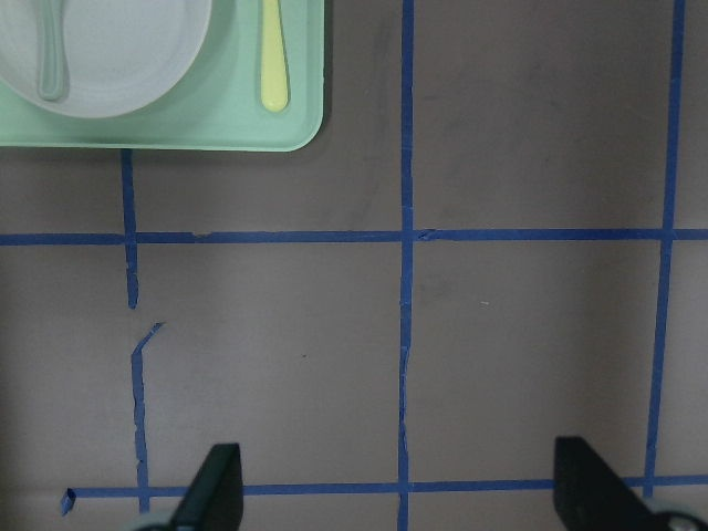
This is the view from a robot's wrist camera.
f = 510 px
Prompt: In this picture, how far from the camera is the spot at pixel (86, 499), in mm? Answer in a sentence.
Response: From the viewpoint of this photo, the spot at pixel (86, 499) is 480 millimetres away.

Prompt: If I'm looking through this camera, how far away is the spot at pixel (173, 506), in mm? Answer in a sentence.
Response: The estimated depth of the spot at pixel (173, 506) from the camera is 483 millimetres.

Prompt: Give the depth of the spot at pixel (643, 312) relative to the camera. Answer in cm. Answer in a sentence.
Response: Measured from the camera, the spot at pixel (643, 312) is 47.6 centimetres away.

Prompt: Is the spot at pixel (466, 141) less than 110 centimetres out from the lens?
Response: yep

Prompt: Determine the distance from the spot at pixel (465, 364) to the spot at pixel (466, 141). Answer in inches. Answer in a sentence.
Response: As the crow flies, the spot at pixel (465, 364) to the spot at pixel (466, 141) is 8.0 inches.

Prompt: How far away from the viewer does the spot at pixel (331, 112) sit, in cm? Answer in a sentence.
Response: In this image, the depth of the spot at pixel (331, 112) is roughly 44.4 centimetres.

